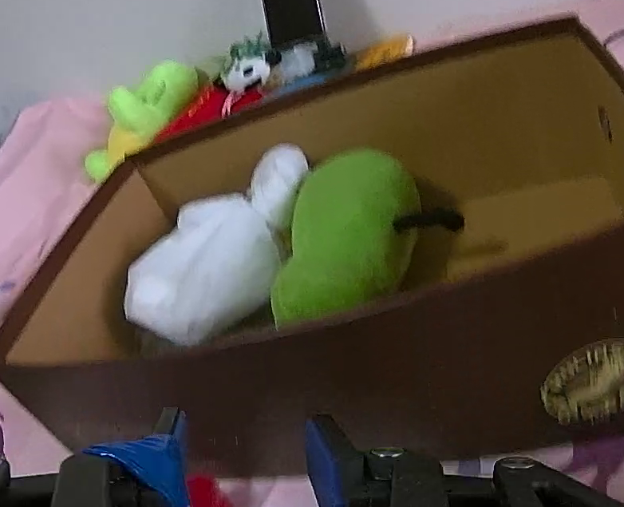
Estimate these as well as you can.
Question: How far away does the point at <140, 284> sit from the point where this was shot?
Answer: 12.9 inches

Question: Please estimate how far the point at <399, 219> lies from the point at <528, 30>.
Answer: 5.2 inches

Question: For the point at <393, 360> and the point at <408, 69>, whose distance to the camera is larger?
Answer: The point at <408, 69>

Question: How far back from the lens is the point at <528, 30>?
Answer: 11.9 inches

